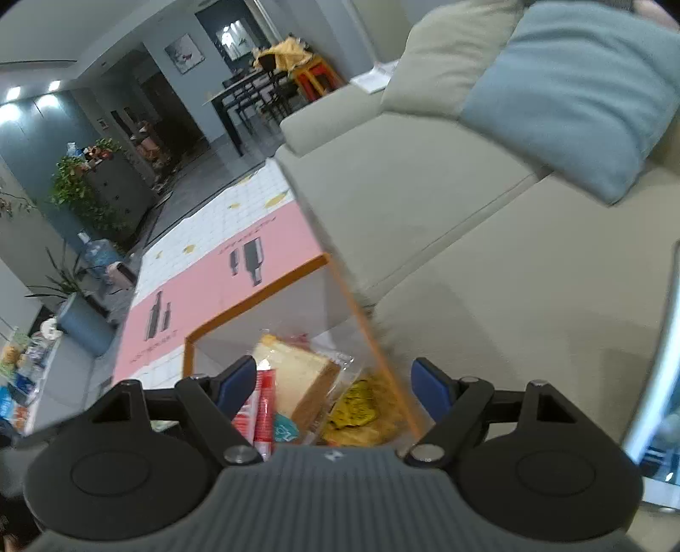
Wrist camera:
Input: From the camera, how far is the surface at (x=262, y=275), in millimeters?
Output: about 570 mm
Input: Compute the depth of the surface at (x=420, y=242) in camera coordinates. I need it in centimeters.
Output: about 44.6 cm
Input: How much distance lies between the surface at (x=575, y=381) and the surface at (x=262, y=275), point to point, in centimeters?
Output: about 50.7 cm
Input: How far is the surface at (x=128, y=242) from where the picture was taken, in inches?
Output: about 106.5 in
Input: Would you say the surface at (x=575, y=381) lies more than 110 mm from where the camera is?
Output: yes
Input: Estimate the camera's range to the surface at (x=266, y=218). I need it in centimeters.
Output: about 71.9 cm
